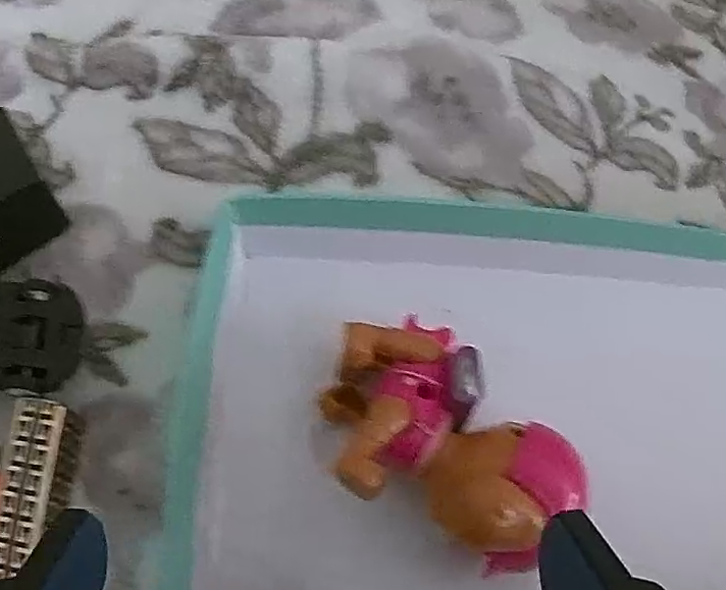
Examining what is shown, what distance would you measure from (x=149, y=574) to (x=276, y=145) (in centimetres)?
14.6

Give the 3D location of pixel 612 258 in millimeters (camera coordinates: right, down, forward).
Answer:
(83, -13, 198)

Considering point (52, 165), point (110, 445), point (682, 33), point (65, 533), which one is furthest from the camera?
point (682, 33)

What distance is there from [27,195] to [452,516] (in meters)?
0.153

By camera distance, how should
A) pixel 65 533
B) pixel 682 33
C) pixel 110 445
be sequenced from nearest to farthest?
pixel 65 533, pixel 110 445, pixel 682 33

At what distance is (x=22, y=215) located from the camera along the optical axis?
0.176 m

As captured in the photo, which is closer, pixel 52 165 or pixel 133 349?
pixel 133 349

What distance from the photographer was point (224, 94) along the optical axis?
0.225m

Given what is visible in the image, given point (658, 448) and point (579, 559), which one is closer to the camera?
point (579, 559)

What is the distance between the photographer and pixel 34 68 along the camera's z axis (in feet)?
0.753

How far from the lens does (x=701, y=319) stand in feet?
0.625

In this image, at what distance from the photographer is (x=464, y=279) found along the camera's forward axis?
0.191m

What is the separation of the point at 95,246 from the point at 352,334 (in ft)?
0.313

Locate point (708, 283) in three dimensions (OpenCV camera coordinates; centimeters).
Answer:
(12.2, -0.6, 19.7)

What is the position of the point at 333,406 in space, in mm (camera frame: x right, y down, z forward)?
(-8, 30, 164)

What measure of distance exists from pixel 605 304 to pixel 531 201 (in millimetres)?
45

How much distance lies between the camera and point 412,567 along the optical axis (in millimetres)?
153

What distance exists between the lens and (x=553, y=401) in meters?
0.174

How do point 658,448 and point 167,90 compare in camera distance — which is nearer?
point 658,448

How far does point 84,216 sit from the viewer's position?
0.650ft

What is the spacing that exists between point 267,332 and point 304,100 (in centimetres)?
9.4

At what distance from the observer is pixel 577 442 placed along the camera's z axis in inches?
6.67

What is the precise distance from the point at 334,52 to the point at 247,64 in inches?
1.37
